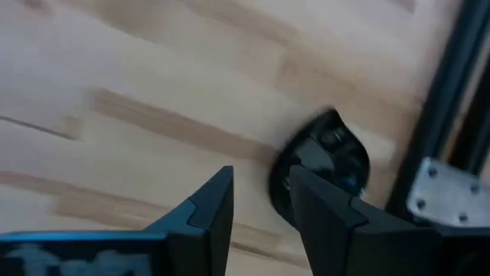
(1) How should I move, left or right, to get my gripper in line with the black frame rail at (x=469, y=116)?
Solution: right
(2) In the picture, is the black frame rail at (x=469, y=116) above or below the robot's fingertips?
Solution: above
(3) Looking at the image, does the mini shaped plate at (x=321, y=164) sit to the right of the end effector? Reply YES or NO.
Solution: YES
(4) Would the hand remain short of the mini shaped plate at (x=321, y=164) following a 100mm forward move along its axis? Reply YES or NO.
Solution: NO
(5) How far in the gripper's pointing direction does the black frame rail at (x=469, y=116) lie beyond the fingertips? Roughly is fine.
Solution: approx. 133mm
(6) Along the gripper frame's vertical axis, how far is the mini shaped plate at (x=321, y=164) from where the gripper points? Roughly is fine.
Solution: down: 34mm
